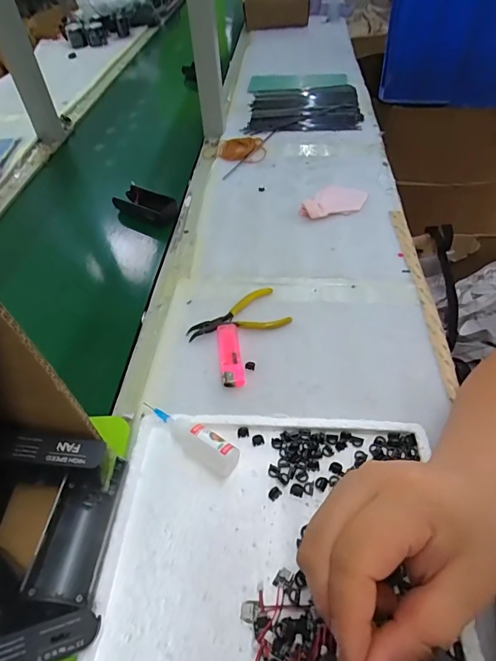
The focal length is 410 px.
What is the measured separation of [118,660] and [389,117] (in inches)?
45.76

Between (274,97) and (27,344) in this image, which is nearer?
(27,344)

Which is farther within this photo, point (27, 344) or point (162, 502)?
point (162, 502)

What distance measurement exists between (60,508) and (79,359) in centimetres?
118.8

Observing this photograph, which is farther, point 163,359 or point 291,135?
point 291,135

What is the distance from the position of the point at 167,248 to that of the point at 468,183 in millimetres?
983

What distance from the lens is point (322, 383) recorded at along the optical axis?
41.9 cm

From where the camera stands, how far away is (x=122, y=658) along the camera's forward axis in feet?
0.88

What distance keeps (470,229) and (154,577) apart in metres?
1.44

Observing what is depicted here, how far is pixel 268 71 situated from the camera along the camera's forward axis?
1.21m

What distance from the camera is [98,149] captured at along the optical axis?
0.81m

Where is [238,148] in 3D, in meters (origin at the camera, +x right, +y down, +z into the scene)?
(-0.017, -0.332, 0.751)

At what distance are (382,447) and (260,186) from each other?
0.47 m

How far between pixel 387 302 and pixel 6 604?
445mm

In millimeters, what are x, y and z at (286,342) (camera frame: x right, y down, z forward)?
(42, 13, 456)

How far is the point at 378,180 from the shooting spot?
67.2 centimetres

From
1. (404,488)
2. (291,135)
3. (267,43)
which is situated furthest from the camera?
(267,43)

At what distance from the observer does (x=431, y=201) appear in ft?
4.01

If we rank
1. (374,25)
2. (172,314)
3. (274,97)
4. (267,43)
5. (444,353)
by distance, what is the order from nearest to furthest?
(444,353), (172,314), (274,97), (267,43), (374,25)

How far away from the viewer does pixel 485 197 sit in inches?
48.24

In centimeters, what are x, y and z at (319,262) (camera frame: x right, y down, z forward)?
(9.3, -9.0, 53.9)

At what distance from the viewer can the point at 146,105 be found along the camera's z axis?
0.97 m

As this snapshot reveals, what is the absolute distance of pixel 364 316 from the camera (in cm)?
47.9
